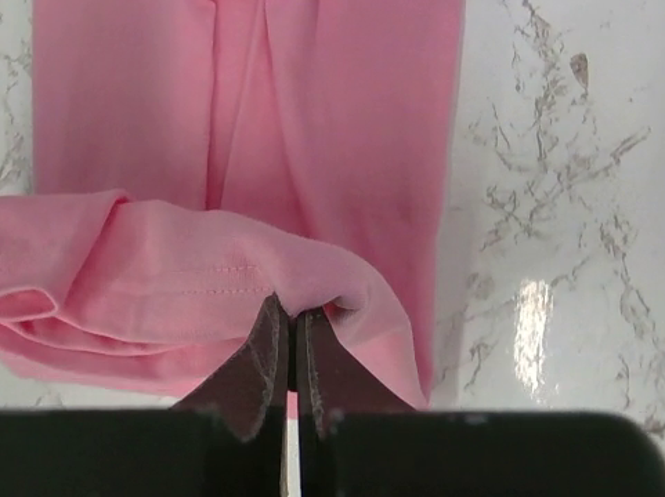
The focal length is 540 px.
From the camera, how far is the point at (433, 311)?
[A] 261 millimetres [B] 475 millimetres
[A] 261 millimetres

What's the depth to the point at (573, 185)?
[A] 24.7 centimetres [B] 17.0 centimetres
[A] 24.7 centimetres

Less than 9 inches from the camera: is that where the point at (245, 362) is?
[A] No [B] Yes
[B] Yes

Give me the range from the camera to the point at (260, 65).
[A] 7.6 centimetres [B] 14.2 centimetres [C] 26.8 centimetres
[C] 26.8 centimetres

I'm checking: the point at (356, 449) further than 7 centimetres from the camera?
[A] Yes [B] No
[B] No

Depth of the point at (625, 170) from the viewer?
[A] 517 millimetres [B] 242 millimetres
[B] 242 millimetres

